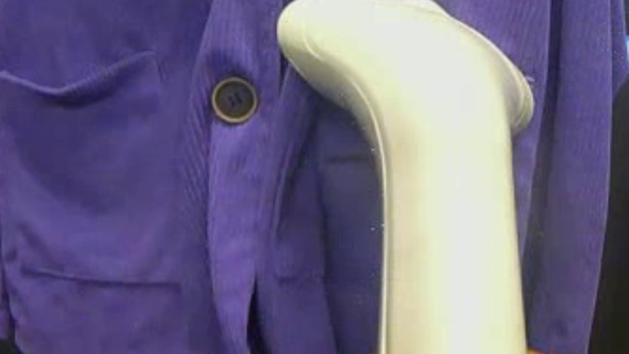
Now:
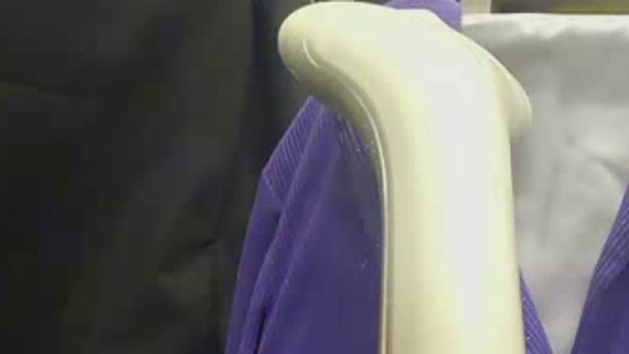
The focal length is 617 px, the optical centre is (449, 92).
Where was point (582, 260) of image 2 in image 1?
out of view
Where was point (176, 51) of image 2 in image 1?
out of view
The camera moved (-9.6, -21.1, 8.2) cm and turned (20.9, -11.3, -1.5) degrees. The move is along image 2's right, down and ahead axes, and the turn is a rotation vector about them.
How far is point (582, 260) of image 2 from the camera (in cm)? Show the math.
Same point in image 1: out of view, so can't triangulate
Depth ≈ 28.4 cm
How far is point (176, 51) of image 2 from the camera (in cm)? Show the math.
Same point in image 1: out of view, so can't triangulate
Depth ≈ 87.8 cm
